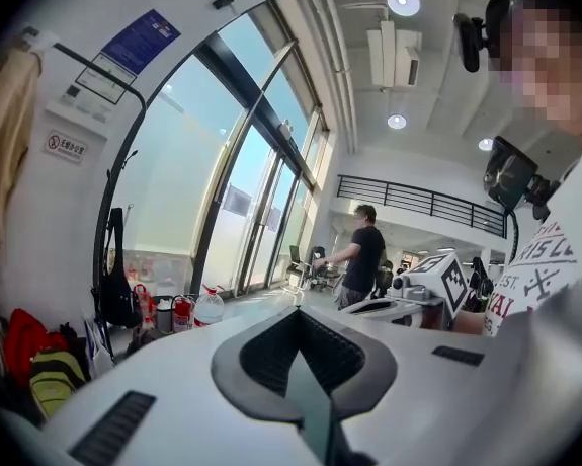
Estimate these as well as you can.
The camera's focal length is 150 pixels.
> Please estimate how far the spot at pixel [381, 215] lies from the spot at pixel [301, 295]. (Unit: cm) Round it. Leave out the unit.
327
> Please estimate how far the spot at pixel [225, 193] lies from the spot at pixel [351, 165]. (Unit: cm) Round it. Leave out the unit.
448
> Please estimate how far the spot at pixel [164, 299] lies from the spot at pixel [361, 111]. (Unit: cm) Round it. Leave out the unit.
558
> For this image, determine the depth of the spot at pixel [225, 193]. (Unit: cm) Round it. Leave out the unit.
164
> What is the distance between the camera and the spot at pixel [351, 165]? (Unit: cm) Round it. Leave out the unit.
466
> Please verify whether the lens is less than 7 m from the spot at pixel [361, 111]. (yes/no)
Yes
